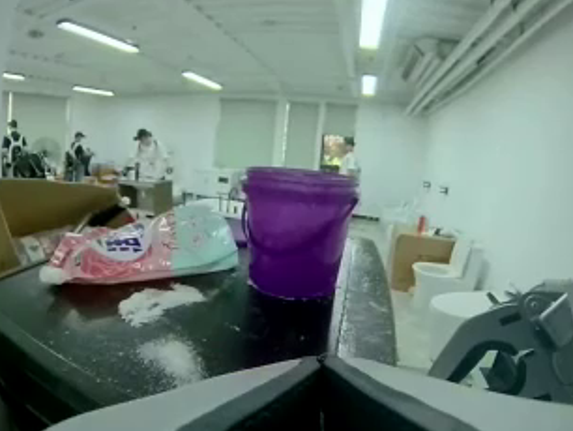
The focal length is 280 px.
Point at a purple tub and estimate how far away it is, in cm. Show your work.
Location: (298, 231)
Endpoints: (244, 234), (347, 234)
Span in pixels = 347 - 244 = 103 px
Actual span ≈ 13.8 cm
Distance from the camera = focal length · actual span / span in pixels = 280 · 13.8 / 103 = 37.5 cm
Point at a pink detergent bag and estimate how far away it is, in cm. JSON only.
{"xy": [135, 248], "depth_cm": 35.1}
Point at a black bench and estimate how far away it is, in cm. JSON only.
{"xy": [77, 349], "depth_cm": 20.4}
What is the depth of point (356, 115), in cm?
455.3
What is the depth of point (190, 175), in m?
5.128
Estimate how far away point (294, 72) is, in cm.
453.8
